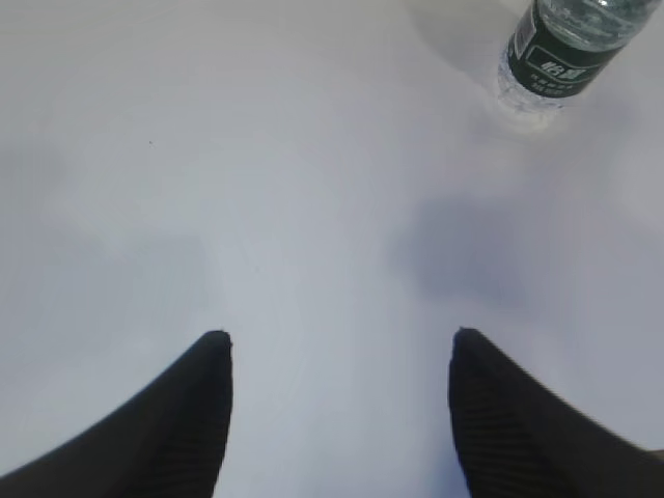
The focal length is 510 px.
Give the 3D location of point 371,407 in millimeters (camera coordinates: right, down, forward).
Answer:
(25, 109, 318)

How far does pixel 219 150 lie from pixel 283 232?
0.241 ft

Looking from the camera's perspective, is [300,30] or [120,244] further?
[300,30]

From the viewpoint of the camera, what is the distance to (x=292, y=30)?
37.0cm

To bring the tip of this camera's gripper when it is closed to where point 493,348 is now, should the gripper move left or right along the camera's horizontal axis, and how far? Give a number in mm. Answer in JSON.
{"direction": "right", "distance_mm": 32}

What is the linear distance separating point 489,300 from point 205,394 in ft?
0.872

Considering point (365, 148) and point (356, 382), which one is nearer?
point (356, 382)

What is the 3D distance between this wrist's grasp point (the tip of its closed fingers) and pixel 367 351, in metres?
0.210

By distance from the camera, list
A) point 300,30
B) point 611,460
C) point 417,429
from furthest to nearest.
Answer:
1. point 300,30
2. point 417,429
3. point 611,460

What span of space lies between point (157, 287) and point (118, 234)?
0.147 ft

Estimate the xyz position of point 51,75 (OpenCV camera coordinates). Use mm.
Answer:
(-199, -111, 364)

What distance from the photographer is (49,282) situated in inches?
13.19

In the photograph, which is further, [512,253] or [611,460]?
[512,253]

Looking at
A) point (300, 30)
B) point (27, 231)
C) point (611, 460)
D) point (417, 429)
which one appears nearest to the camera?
point (611, 460)

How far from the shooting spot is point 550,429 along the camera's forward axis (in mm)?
78

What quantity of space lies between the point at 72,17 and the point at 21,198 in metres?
0.138

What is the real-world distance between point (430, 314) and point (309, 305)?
7.8 cm

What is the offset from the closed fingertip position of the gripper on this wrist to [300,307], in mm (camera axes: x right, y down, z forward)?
(-23, 17, 210)

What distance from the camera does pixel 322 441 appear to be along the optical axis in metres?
0.314

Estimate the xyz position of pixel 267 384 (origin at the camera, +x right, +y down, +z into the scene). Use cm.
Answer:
(-4.1, 9.6, 32.1)

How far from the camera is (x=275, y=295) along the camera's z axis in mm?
333

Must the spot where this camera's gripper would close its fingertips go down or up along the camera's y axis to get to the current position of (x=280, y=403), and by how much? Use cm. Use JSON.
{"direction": "down", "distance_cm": 7.5}

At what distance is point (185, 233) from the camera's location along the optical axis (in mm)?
341

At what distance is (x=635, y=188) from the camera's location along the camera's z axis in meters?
0.345

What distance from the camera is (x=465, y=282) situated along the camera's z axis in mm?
333

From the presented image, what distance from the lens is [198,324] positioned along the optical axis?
1.080 ft

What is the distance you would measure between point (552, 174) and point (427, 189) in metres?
0.085
